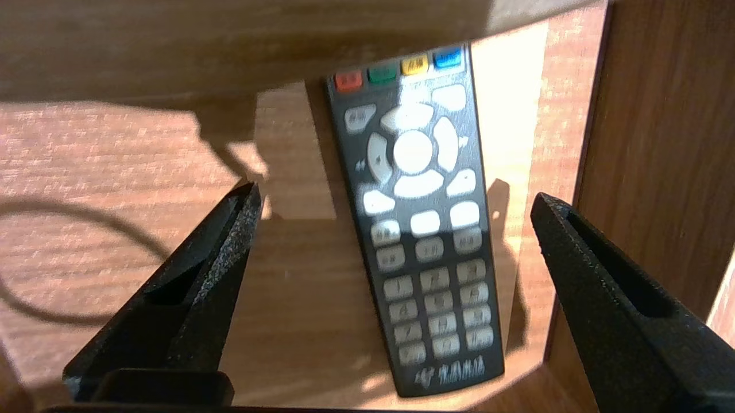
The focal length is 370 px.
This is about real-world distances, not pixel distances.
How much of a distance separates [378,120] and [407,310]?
0.258 ft

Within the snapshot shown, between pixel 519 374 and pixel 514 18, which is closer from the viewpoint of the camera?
pixel 514 18

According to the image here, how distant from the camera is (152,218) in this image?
142 mm

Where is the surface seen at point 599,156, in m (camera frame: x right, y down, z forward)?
(0.093, -0.022, 0.149)

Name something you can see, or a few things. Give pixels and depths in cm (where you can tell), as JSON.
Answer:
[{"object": "drawer wall", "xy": [661, 144]}, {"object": "drawer remote", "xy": [425, 230], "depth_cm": 14.6}]

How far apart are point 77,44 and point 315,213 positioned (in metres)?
0.094

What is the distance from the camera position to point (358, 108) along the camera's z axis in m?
0.129

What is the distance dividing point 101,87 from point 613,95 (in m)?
0.183

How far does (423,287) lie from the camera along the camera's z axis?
0.154 metres

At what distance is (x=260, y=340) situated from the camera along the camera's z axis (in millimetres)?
164

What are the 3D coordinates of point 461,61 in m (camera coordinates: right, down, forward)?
(0.032, -0.052, 0.128)

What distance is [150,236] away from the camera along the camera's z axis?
0.472ft

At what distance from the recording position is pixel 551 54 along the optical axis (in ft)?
0.461

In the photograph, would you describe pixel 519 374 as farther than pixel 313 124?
Yes

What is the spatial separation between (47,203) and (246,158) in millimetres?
74

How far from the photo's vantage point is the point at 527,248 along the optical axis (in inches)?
6.57

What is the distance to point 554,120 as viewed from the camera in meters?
0.149
